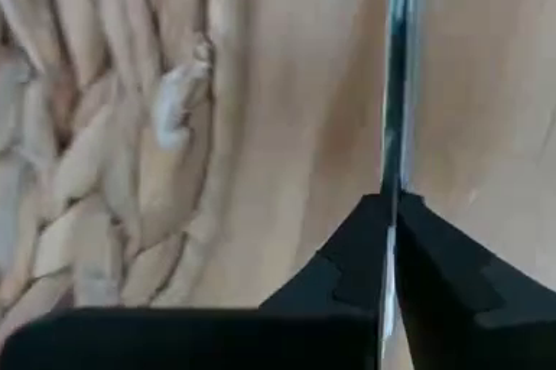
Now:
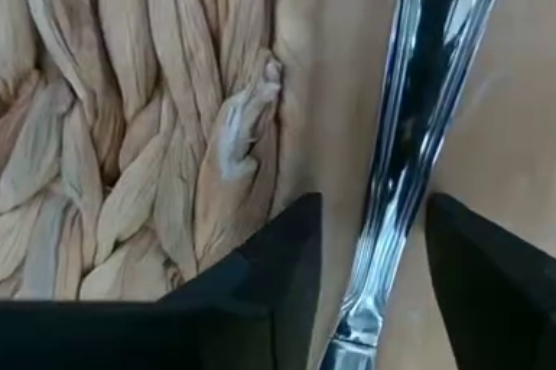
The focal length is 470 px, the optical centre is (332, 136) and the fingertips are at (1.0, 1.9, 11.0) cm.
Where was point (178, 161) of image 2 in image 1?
[122, 128]
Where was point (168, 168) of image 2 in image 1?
[114, 135]
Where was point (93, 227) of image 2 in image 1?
[48, 186]
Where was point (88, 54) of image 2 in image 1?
[45, 32]
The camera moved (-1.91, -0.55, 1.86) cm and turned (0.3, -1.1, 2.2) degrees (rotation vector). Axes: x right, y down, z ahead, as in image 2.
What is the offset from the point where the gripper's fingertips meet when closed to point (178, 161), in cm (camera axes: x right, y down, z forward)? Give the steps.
Same point in image 1: (122, 128)
Lens distortion: small
Without the rotation = (122, 128) rotated by (-0.3, 1.1, -2.2) degrees = (133, 138)
Shift in x = 133 - 178 = -45 px
Pixels from centre = 133 - 332 = -199 px
Depth = (focal length * move right - pixels from centre * move ahead) / shift = (470 * (-1.91) - (-199) * 1.86) / (-45) = (-897.7 - (-370.14)) / (-45) = -527.56 / (-45) = 11.7 cm
Right of the camera = (x - centre x) * depth / focal length = (178 - 332) * 11.7 / 470 = -3.8 cm
Down from the camera = (y - centre y) * depth / focal length = (161 - 136) * 11.7 / 470 = 0.6 cm
From the fingertips = (right, down, depth) - fingertips = (-3.8, 0.6, 11.7) - (1.0, 1.9, 11.0) = (-4.8, -1.3, 0.7) cm
Would closing now pinch that exact spot? maybe
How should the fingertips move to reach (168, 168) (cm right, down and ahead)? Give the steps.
Same point in image 1: (114, 135)
Lens distortion: small
Without the rotation = (114, 135) rotated by (-0.3, 1.1, -2.2) degrees = (125, 146)
Shift in x = 125 - 168 = -43 px
Pixels from centre = 125 - 332 = -207 px
Depth = (focal length * move right - pixels from centre * move ahead) / shift = (470 * (-1.91) - (-207) * 1.86) / (-43) = (-897.7 - (-385.02)) / (-43) = -512.68 / (-43) = 11.9 cm
Right of the camera = (x - centre x) * depth / focal length = (168 - 332) * 11.9 / 470 = -4.2 cm
Down from the camera = (y - centre y) * depth / focal length = (168 - 136) * 11.9 / 470 = 0.8 cm
From the fingertips = (right, down, depth) - fingertips = (-4.2, 0.8, 11.9) - (1.0, 1.9, 11.0) = (-5.2, -1.1, 0.9) cm
Would closing now pinch that exact spot? no
